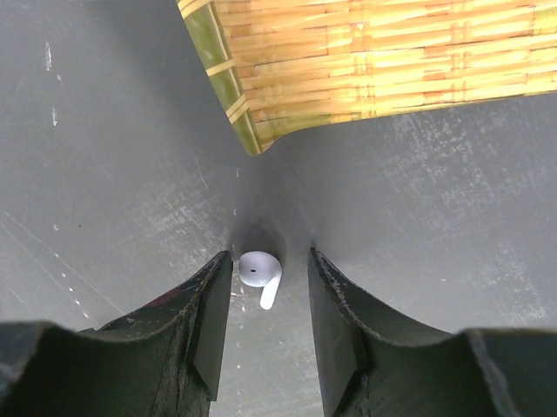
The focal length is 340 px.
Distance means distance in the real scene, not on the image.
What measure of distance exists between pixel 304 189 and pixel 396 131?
0.041 m

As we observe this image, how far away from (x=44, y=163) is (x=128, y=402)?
0.436 feet

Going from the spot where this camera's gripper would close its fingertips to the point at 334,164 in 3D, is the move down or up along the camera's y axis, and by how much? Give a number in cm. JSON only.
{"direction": "up", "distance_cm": 3.8}

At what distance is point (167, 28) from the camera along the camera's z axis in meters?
0.119

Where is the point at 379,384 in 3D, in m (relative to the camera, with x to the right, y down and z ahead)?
(0.017, 0.029, 0.056)

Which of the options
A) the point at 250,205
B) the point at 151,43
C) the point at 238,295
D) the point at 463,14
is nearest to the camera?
the point at 463,14

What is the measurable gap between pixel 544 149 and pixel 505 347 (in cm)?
12.2

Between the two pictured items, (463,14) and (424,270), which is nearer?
(463,14)

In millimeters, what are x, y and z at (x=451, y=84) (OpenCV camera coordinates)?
(48, -35, 94)

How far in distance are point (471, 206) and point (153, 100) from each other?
0.428ft

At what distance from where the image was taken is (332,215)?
142 mm

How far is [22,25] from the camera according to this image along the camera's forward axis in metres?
0.123

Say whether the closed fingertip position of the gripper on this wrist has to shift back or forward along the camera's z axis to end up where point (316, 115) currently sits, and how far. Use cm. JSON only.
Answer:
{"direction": "back", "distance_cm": 5.0}

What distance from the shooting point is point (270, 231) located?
148 mm

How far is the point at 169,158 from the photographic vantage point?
139 millimetres

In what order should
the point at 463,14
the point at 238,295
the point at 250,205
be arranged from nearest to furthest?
the point at 463,14
the point at 250,205
the point at 238,295

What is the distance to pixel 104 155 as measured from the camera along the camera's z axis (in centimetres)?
14.1

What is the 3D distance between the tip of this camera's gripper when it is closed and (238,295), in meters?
0.030

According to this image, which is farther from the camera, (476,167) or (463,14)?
(476,167)

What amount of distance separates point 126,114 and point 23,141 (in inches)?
1.95

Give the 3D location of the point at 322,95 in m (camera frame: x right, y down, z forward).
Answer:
(0.013, -0.033, 0.097)

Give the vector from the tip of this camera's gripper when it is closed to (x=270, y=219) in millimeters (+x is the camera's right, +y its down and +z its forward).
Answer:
(0, -17, -4)

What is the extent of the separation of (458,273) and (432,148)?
0.191ft

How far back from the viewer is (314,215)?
142 mm

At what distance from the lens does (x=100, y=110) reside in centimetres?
13.3

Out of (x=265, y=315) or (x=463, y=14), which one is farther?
(x=265, y=315)

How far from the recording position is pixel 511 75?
9.1 cm
